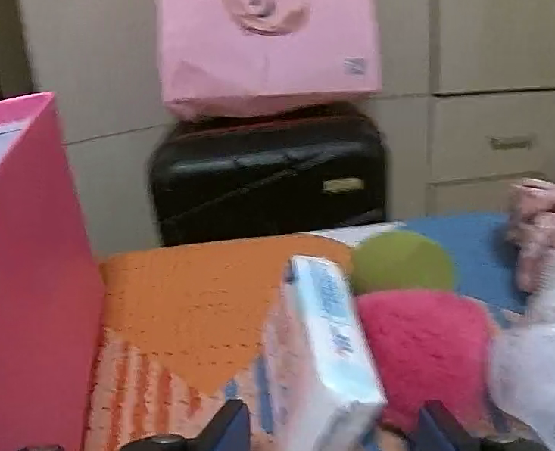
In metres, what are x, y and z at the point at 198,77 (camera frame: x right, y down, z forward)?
(-0.115, -0.214, 0.793)

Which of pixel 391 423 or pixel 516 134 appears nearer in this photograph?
pixel 391 423

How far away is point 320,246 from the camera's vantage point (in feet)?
1.018

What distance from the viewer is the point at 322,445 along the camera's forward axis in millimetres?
167

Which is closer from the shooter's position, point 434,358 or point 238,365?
point 434,358

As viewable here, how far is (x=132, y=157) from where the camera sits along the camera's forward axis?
0.984 metres

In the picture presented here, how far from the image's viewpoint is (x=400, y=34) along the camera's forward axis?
93.6 cm

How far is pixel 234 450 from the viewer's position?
0.127m

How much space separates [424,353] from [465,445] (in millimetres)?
76

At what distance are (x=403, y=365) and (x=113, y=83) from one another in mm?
851

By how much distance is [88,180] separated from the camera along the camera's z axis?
99.3 cm

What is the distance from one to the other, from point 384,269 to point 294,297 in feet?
0.161

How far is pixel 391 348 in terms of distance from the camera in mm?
189

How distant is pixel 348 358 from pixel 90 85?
2.816ft

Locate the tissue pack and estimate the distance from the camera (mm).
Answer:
[326, 367], 169 mm

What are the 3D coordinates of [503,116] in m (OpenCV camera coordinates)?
(0.439, -0.222, 1.039)

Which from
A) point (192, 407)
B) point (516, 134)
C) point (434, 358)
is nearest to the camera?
point (434, 358)

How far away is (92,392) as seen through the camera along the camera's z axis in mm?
228
